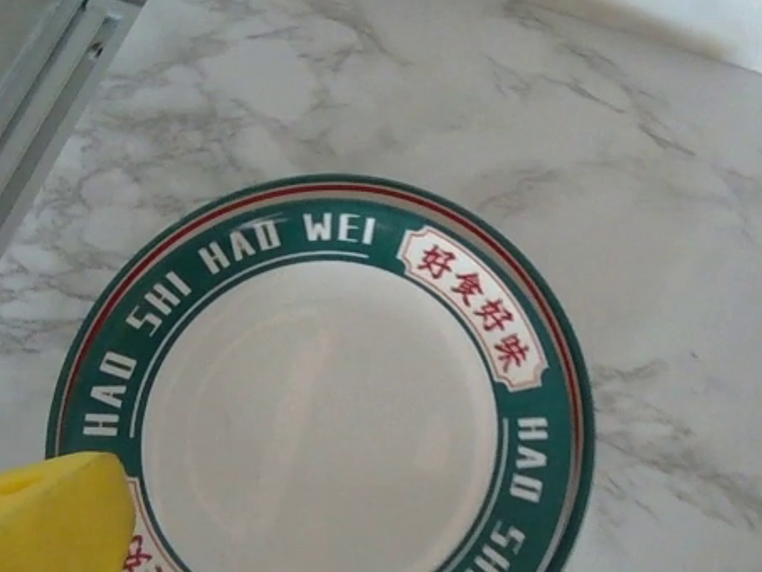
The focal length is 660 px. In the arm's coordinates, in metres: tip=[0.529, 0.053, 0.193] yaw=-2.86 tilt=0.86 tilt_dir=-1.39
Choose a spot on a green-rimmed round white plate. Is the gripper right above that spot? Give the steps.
Green-rimmed round white plate: pixel (325, 426)
Going straight down, the gripper lands at: (415, 510)
Gap right in the picture ≈ -0.035 m
Gap up in the picture ≈ 0.029 m
Picture right, in the arm's axes = (cos(yaw), sin(yaw)) = (cos(-2.86), sin(-2.86)) = (-0.961, -0.278)
Picture up, in the arm's axes = (-sin(yaw), cos(yaw)) = (0.278, -0.961)
Move = gap right × picture right + gap up × picture up = -0.035 × (-0.961, -0.278) + 0.029 × (0.278, -0.961) = (0.042, -0.018) m
Target = tip + move = (0.529, 0.053) + (0.042, -0.018) = (0.571, 0.035) m
Length of the move = √(0.042² + (-0.018)²) = 0.046 m
Lined up (within 0.02 m)? 0.046 ≥ 0.02, so no
